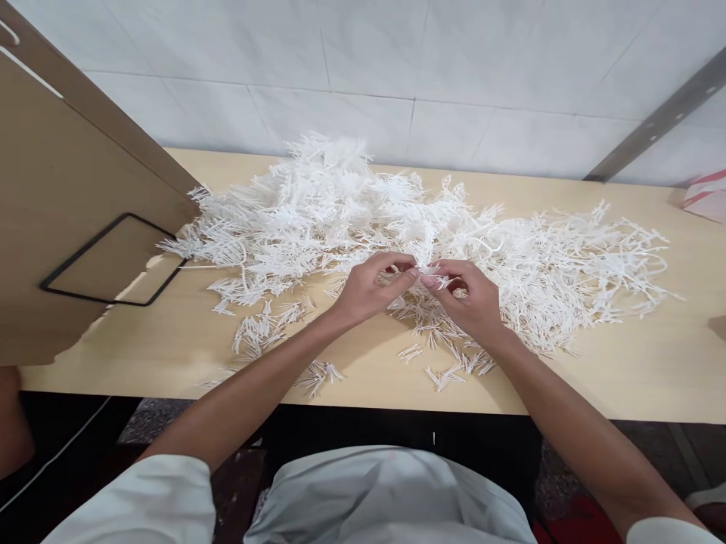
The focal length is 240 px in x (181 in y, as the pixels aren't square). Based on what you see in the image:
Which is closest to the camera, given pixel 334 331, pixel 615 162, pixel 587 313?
pixel 334 331

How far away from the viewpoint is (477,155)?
503 millimetres

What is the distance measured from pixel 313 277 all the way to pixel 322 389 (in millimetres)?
203

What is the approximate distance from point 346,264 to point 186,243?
254mm

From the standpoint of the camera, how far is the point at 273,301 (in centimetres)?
38.0

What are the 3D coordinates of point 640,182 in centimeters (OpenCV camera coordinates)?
(65.0, -27.8, 47.2)

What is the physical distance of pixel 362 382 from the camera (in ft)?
1.006

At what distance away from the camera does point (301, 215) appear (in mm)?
335

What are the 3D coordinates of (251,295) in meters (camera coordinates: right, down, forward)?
(-0.156, 0.045, 0.370)

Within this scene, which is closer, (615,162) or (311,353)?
(311,353)

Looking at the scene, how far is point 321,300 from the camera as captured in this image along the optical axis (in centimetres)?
37.4

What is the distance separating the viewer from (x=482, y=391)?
287mm

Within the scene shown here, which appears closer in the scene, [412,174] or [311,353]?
[311,353]

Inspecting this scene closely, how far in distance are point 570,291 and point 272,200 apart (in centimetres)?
49.6

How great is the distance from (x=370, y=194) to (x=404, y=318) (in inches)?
9.91

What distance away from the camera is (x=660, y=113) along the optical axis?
353 mm

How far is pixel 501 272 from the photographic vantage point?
0.361 meters

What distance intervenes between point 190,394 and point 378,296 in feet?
0.937

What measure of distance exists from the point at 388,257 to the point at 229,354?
0.906 ft

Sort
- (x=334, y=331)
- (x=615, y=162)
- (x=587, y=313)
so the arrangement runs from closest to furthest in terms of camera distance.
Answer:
(x=334, y=331) < (x=587, y=313) < (x=615, y=162)

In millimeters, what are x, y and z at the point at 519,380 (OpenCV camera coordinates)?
(177, 162, 248)

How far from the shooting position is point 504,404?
280 mm
